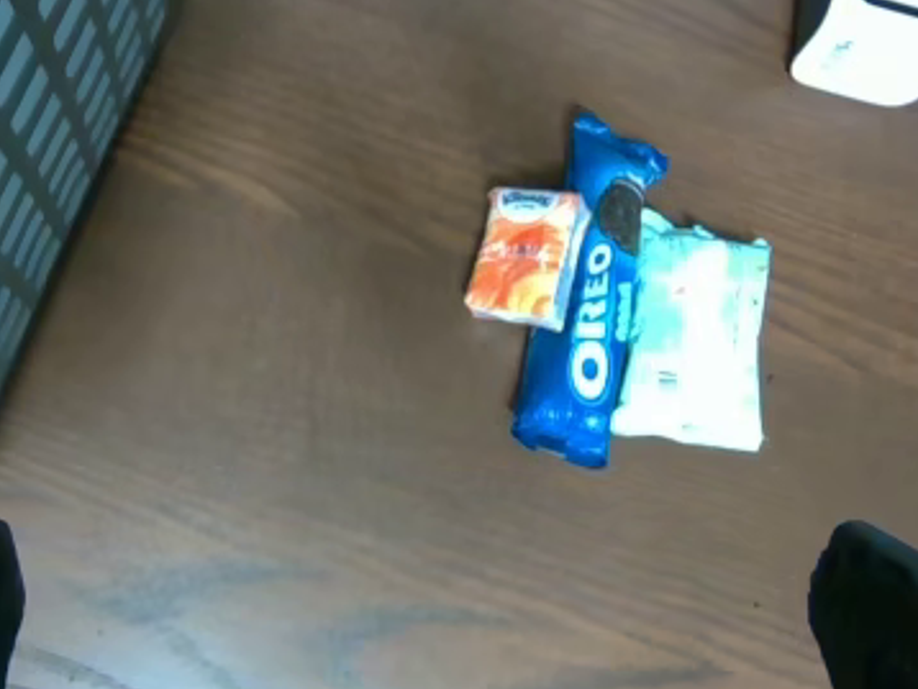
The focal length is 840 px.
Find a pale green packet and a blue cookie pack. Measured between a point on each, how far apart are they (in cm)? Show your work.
Pale green packet: pixel (703, 272), depth ≈ 45.4 cm
Blue cookie pack: pixel (578, 357), depth ≈ 43.8 cm
Difference in the image plane ≈ 8.4 cm
Depth difference = 45.4 − 43.8 = 1.6 cm
Distance = √(difference in the image plane² + depth difference²) = √(8.4² + 1.6²) = 8.6 cm
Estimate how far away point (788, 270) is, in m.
0.503
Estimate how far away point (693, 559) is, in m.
0.451
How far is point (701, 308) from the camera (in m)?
0.450
